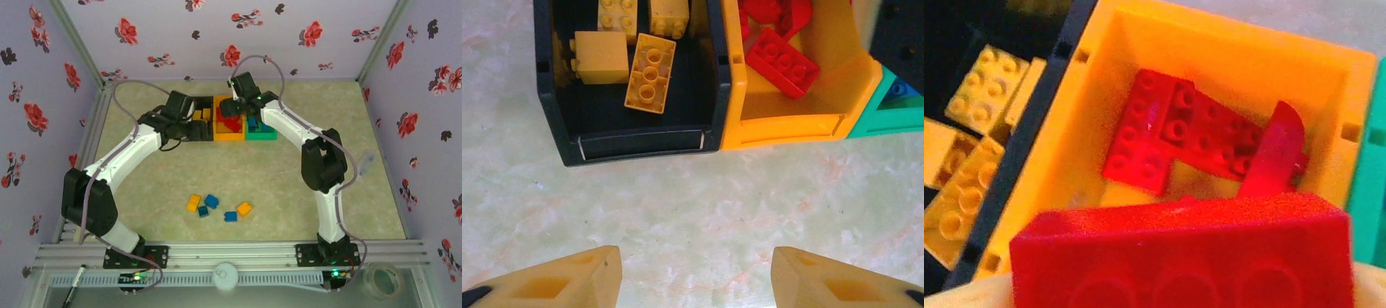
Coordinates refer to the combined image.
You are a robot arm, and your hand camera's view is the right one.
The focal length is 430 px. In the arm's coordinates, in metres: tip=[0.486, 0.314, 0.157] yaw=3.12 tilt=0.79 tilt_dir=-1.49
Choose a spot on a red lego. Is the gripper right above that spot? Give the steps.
Red lego: pixel (1181, 289)
Where the gripper would land: (1181, 287)
Offset right in the picture ≈ 0.003 m
Offset up in the picture ≈ 0.001 m
Picture right, in the arm's axes = (cos(yaw), sin(yaw)) = (cos(3.12), sin(3.12)) = (-1.000, 0.022)
Picture up, in the arm's axes = (-sin(yaw), cos(yaw)) = (-0.022, -1.000)
Move = offset right · picture right + offset up · picture up = 0.003 · (-1.000, 0.022) + 0.001 · (-0.022, -1.000) = (-0.003, -0.001) m
Target = tip + move = (0.486, 0.314) + (-0.003, -0.001) = (0.483, 0.313) m
Distance to move = √((-0.003)² + (-0.001)²) = 0.003 m
Lined up (within 0.02 m)? 0.003 < 0.02, so yes
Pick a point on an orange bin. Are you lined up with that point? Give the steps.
Orange bin: pixel (1235, 56)
Where the gripper would land: (1181, 287)
Offset right in the picture ≈ 0.019 m
Offset up in the picture ≈ 0.093 m
Picture right, in the arm's axes = (cos(yaw), sin(yaw)) = (cos(3.12), sin(3.12)) = (-1.000, 0.022)
Picture up, in the arm's axes = (-sin(yaw), cos(yaw)) = (-0.022, -1.000)
Move = offset right · picture right + offset up · picture up = 0.019 · (-1.000, 0.022) + 0.093 · (-0.022, -1.000) = (-0.021, -0.093) m
Target = tip + move = (0.486, 0.314) + (-0.021, -0.093) = (0.465, 0.221) m
Distance to move = √((-0.021)² + (-0.093)²) = 0.095 m
Lined up (within 0.02 m)? 0.095 ≥ 0.02, so no
